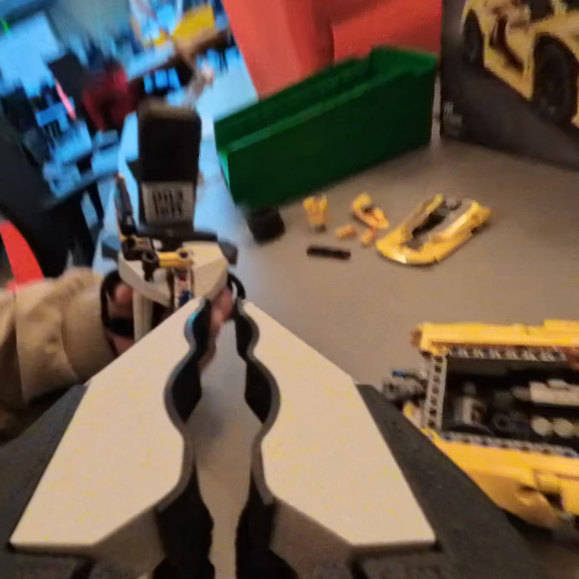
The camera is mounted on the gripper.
Distance from camera: which is greater, the surface at x=31, y=106 or the surface at x=108, y=378? Answer in a sentence.
Answer: Checking the surface at x=31, y=106 against the surface at x=108, y=378, the farther from the camera turns out to be the surface at x=31, y=106.
Depth estimate for the surface at x=465, y=534, please. Answer in a sentence.
Answer: The camera's distance to the surface at x=465, y=534 comes out to 6.5 cm.
How far into the scene is the surface at x=75, y=96, counting from the camera? Answer in a sentence.
Answer: The estimated depth of the surface at x=75, y=96 from the camera is 290.6 cm.
Who's farther from the camera here, the surface at x=552, y=393 or the surface at x=142, y=510? Answer in a sentence.
Answer: Checking the surface at x=552, y=393 against the surface at x=142, y=510, the farther from the camera turns out to be the surface at x=552, y=393.
So is the surface at x=479, y=210 further from the camera than 74 cm, would you say?
Answer: no
